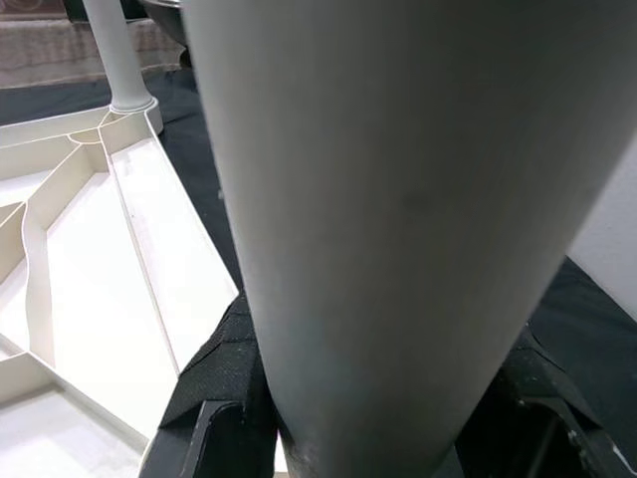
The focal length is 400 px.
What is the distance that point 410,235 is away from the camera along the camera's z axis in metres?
0.042

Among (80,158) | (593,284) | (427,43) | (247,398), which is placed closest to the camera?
(427,43)

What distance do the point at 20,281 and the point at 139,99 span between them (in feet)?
0.755

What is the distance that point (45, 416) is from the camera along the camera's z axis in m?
0.216

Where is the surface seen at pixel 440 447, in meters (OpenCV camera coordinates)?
(0.019, 0.034, 0.065)

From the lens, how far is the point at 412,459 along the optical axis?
6.4 cm

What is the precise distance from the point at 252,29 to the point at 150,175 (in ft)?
1.183

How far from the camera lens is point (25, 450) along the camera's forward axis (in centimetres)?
20.6

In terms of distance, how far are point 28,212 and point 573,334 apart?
41.1 cm

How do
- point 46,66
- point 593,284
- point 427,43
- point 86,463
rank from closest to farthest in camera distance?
point 427,43 → point 86,463 → point 593,284 → point 46,66

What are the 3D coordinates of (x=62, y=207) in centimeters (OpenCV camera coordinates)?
(-23.0, -2.6, 34.4)

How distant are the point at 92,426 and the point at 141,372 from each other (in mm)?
35

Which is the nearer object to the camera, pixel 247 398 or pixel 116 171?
pixel 247 398

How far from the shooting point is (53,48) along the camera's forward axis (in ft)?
2.562

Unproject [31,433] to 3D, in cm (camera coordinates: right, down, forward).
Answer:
(-15.7, 10.5, 21.1)

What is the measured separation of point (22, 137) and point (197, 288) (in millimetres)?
301

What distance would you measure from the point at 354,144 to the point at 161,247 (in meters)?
0.278

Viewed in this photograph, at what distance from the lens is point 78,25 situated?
767 millimetres

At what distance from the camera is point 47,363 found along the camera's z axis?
216mm

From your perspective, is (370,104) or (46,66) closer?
(370,104)

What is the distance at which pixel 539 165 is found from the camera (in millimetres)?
38

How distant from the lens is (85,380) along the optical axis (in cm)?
22.4
